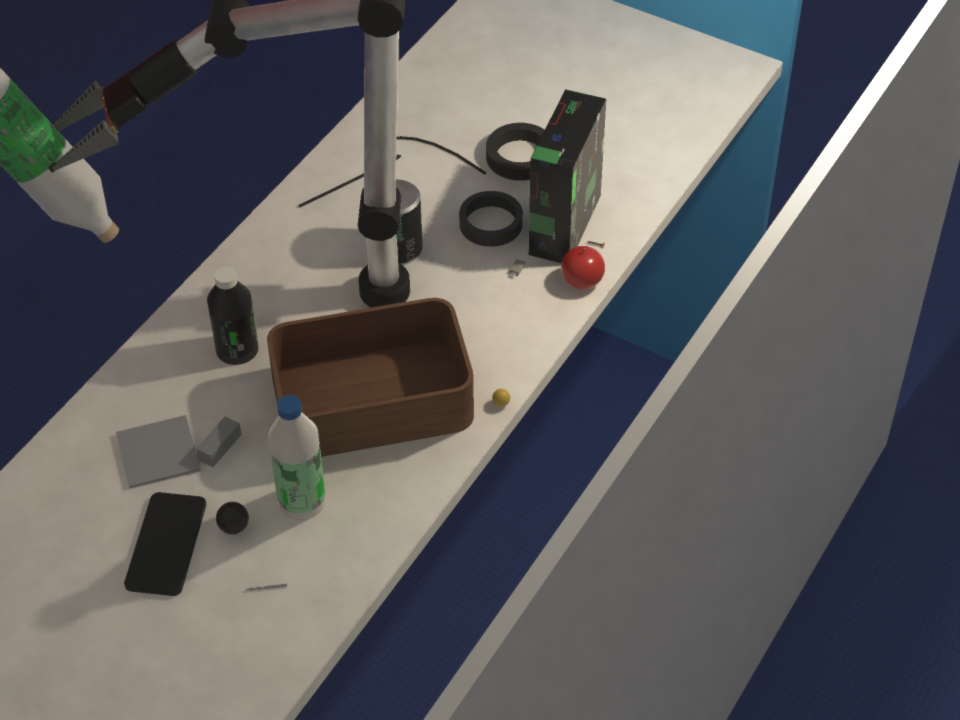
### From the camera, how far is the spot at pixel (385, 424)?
about 245 cm

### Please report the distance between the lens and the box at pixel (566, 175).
about 257 cm

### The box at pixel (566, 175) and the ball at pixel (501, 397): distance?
about 33 cm

